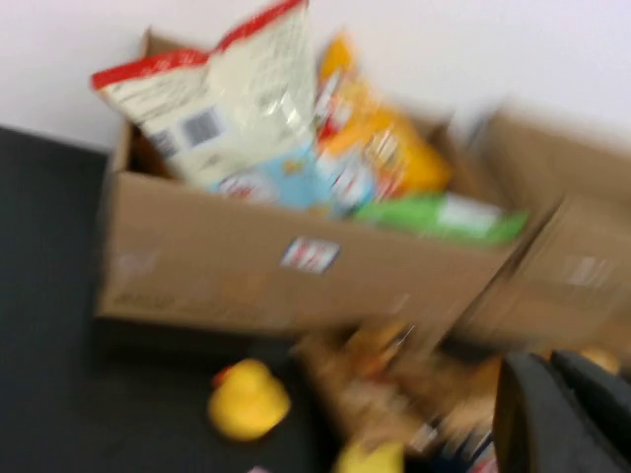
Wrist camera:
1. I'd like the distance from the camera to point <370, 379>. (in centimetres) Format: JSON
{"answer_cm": 45.4}
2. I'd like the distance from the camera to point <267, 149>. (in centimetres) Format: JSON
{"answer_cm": 39.8}
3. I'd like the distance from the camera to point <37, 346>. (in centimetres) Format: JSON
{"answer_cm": 41.7}
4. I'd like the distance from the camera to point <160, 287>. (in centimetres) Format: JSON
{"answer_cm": 43.3}
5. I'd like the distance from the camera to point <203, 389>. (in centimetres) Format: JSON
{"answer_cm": 44.0}
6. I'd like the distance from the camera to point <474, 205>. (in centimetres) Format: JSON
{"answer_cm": 50.2}
